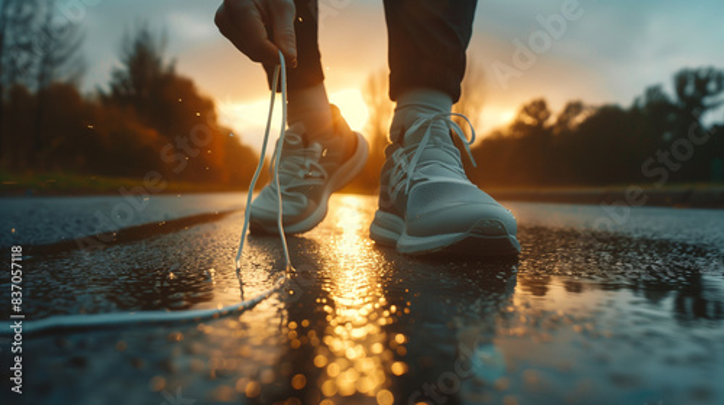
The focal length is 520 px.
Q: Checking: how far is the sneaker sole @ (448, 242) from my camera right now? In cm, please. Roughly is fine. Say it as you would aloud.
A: Fifty-eight centimetres
